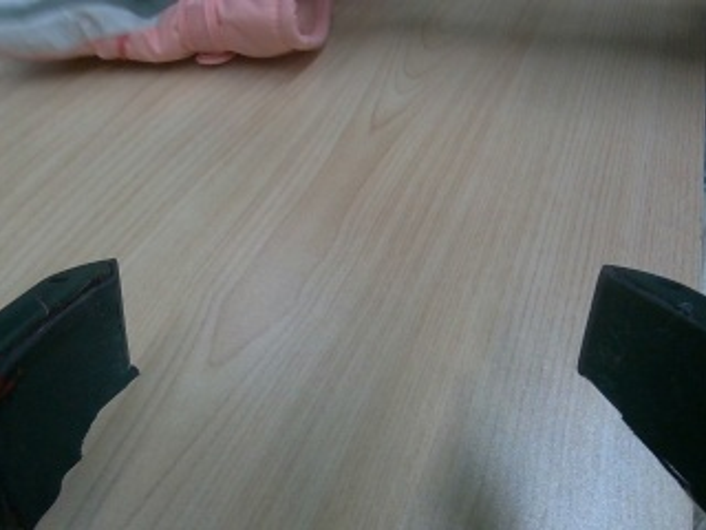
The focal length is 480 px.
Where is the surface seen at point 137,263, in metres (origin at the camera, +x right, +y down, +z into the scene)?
(-0.079, 0.000, 0.170)

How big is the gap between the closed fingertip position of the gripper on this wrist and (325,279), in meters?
0.051

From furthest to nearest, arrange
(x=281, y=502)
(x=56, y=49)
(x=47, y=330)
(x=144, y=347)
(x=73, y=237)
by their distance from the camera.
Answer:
(x=56, y=49) > (x=73, y=237) > (x=144, y=347) > (x=281, y=502) > (x=47, y=330)

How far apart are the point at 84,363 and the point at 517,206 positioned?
0.159m

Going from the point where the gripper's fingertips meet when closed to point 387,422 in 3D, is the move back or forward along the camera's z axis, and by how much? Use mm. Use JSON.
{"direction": "forward", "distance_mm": 19}

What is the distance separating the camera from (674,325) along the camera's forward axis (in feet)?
0.251

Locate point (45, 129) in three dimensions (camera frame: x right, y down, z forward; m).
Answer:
(-0.154, -0.068, 0.225)

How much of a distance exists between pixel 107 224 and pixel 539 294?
162 mm

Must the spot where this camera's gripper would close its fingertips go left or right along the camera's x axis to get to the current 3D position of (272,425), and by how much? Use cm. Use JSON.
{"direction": "left", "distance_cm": 2.2}

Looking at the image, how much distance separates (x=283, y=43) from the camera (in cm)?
24.8

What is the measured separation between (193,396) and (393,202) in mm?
102

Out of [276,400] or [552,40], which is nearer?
[276,400]

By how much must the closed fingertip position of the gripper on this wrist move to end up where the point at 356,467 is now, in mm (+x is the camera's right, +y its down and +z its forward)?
(2, 45, 11)

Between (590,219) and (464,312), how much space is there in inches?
2.54

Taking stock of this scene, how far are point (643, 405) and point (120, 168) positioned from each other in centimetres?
20.5

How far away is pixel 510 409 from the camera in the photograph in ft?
0.444

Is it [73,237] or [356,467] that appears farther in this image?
[73,237]

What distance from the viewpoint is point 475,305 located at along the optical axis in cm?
15.7

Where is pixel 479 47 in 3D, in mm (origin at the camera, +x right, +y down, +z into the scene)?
(67, -117, 264)

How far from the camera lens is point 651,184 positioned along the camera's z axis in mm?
193

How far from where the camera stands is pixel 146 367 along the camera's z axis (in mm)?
143

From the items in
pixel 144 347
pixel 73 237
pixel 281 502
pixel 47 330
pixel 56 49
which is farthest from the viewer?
pixel 56 49

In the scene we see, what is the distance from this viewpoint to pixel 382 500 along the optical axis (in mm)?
120

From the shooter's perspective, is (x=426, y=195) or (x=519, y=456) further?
(x=426, y=195)

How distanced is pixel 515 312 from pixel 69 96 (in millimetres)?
246

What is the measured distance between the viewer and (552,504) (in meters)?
0.120

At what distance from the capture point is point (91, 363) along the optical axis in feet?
0.241
